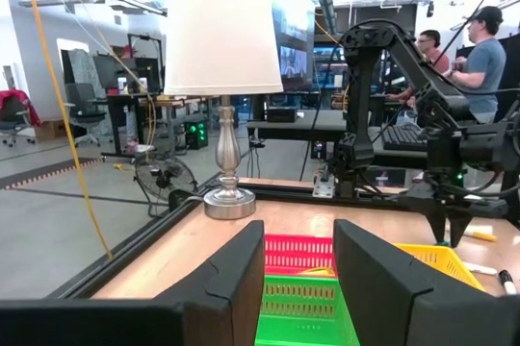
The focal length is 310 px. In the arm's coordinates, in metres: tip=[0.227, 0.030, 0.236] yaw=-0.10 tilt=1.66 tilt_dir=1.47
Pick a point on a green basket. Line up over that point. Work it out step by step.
Green basket: at (305, 318)
Where the gripper would land: below the image
Offset right in the image ≈ 0.040 m
Offset up in the image ≈ 0.248 m
Image right, in the arm's axes = (cos(yaw), sin(yaw)) = (cos(-0.10), sin(-0.10)) = (0.995, -0.100)
Image up, in the arm's axes = (-sin(yaw), cos(yaw)) = (0.100, 0.995)
Move = offset right × image right + offset up × image up = 0.040 × (0.995, -0.100) + 0.248 × (0.100, 0.995) = (0.065, 0.243) m
New position = tip + move = (0.227, 0.030) + (0.065, 0.243) = (0.292, 0.273) m
Length of the move = √(0.065² + 0.243²) = 0.252 m
Lined up before moving (within 0.02 m)? 0.252 ≥ 0.02, so no
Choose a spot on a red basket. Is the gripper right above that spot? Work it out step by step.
Red basket: at (299, 254)
Where the gripper would land: below the image
Offset right in the image ≈ 0.043 m
Offset up in the image ≈ 0.382 m
Image right, in the arm's axes = (cos(yaw), sin(yaw)) = (cos(-0.10), sin(-0.10)) = (0.995, -0.100)
Image up, in the arm's axes = (-sin(yaw), cos(yaw)) = (0.100, 0.995)
Move = offset right × image right + offset up × image up = 0.043 × (0.995, -0.100) + 0.382 × (0.100, 0.995) = (0.081, 0.376) m
New position = tip + move = (0.227, 0.030) + (0.081, 0.376) = (0.308, 0.406) m
Length of the move = √(0.081² + 0.376²) = 0.385 m
Lined up (within 0.02 m)? 0.385 ≥ 0.02, so no
